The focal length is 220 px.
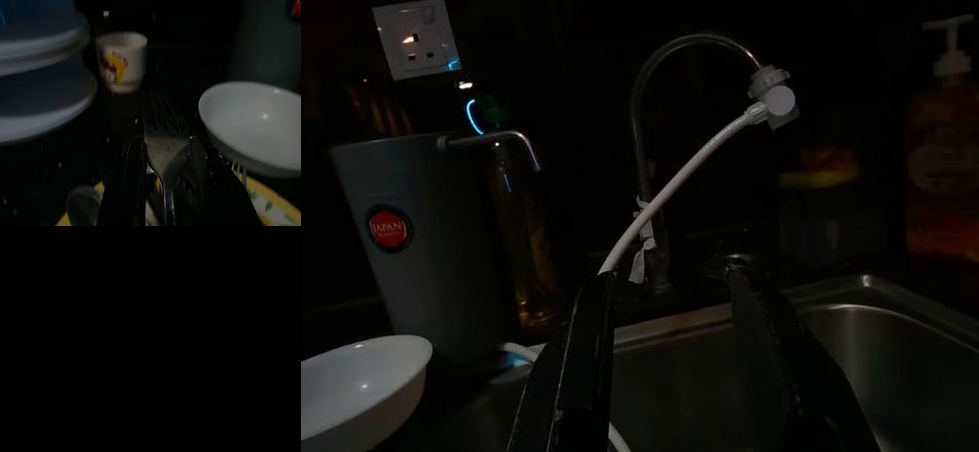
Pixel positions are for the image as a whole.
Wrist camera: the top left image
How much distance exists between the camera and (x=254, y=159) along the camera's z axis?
190 millimetres

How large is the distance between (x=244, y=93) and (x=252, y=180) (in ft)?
0.443

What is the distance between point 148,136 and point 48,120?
0.691 ft

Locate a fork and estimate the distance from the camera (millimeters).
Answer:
(160, 162), 92 millimeters

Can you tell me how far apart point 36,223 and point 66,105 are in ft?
0.500

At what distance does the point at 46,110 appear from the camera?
28.5cm

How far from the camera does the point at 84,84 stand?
33.4 cm

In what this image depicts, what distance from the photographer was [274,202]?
0.176 m

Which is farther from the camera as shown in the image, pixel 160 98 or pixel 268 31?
pixel 268 31

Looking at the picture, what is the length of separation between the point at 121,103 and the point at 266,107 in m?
0.209

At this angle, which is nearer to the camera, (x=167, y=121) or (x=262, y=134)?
(x=167, y=121)

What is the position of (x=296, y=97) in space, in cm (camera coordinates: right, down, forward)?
(18.8, -2.0, 27.2)

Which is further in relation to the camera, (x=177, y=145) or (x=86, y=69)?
(x=86, y=69)

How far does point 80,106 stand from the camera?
297mm

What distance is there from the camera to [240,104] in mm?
285

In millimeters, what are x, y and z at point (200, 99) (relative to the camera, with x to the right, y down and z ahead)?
(61, -17, 259)

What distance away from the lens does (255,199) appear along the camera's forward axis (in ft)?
0.581

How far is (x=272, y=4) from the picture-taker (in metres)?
0.263
